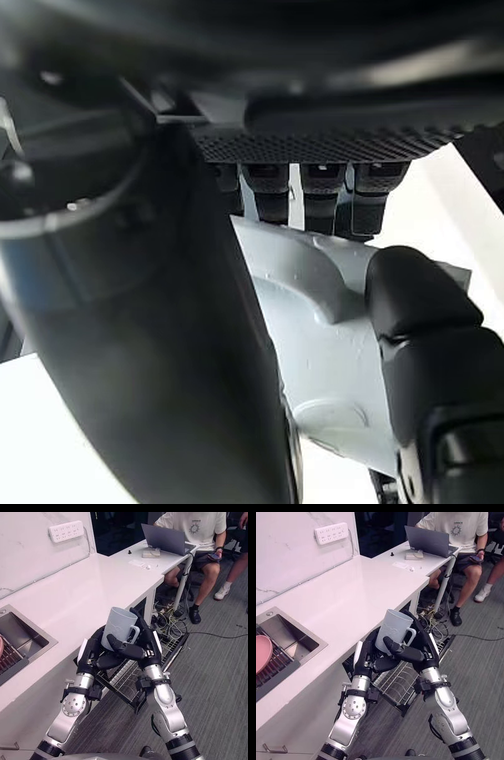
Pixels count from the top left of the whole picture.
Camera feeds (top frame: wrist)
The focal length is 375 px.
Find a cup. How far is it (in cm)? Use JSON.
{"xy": [333, 335], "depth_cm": 10.1}
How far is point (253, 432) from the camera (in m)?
0.068
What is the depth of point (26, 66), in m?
0.046
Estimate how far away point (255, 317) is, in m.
0.067
